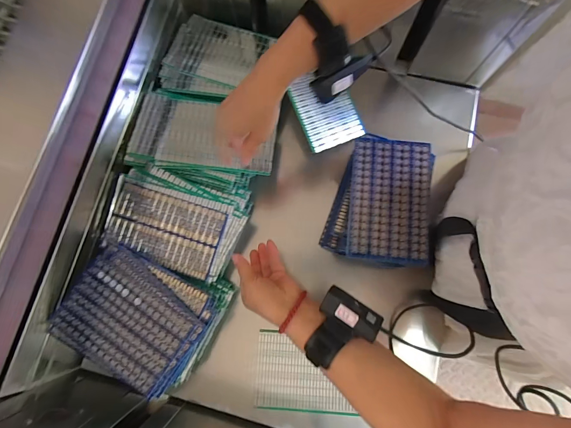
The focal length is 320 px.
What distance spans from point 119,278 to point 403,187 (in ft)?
1.453

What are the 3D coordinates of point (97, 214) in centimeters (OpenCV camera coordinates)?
(-31.8, 0.0, 54.2)

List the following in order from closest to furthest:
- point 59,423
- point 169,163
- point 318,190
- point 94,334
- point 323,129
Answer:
point 59,423
point 94,334
point 169,163
point 323,129
point 318,190

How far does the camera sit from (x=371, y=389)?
0.352m

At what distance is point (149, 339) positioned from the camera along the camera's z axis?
0.458 metres

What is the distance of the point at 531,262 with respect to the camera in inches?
9.68

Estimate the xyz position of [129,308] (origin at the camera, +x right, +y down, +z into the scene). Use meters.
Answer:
(-0.226, 0.137, 0.467)

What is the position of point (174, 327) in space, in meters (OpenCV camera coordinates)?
(-0.159, 0.163, 0.461)

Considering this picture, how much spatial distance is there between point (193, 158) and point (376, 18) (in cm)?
34.3

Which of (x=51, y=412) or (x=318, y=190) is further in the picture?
(x=318, y=190)

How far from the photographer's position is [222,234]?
52.2 centimetres

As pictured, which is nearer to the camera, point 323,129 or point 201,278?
point 201,278

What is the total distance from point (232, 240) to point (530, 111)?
40.8 centimetres

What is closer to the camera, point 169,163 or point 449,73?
point 169,163

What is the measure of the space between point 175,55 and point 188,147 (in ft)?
0.628

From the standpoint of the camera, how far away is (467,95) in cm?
63.7

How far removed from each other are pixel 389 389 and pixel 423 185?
0.930ft

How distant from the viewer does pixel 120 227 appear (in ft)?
1.721

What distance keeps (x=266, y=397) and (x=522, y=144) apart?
503 mm

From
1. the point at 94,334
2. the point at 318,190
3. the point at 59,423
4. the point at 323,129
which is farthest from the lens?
the point at 318,190

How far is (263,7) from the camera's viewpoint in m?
0.604

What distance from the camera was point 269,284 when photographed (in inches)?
16.88

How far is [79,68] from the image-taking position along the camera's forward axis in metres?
0.457
